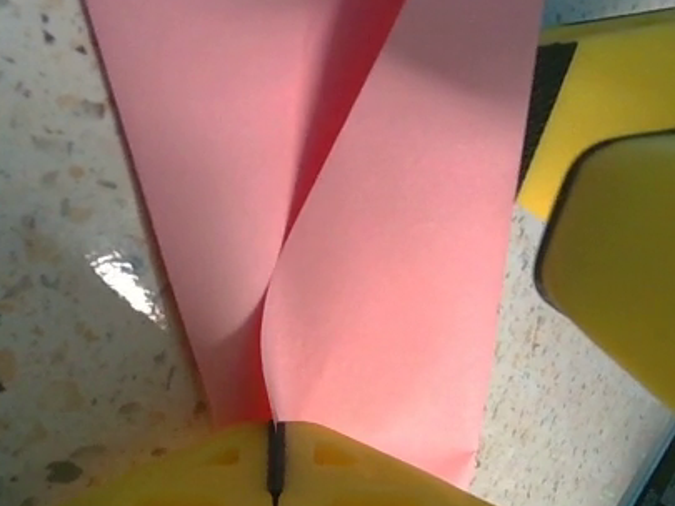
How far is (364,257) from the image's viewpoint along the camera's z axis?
95 mm

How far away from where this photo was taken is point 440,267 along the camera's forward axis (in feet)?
0.339

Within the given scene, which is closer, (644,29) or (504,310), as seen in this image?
(644,29)

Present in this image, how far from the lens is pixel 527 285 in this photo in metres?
0.180

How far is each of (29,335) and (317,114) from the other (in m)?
0.044

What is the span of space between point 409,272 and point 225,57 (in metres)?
0.044

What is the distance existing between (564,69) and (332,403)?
68 mm

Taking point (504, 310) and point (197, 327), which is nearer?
point (197, 327)

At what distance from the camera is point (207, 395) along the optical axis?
3.59 inches

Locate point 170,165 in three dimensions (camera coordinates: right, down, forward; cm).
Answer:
(-2.0, -1.0, 7.4)

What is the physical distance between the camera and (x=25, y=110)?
0.060 meters

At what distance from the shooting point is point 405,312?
103 millimetres

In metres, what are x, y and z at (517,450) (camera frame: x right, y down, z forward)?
(0.056, 0.062, 0.216)

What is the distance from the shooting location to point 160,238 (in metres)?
0.077

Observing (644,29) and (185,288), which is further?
(644,29)

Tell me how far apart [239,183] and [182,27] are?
0.021 metres

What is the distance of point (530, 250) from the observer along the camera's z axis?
0.570 ft

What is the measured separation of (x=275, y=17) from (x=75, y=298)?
1.58 inches

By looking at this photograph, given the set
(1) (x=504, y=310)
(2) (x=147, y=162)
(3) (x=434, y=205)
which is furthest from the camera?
(1) (x=504, y=310)

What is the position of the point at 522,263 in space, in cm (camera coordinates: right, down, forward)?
(4.7, 0.3, 17.2)

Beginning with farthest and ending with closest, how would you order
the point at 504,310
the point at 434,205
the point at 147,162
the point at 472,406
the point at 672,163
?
1. the point at 504,310
2. the point at 472,406
3. the point at 434,205
4. the point at 147,162
5. the point at 672,163

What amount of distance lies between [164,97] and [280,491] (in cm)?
4.5

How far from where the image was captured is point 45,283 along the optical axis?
0.221 feet
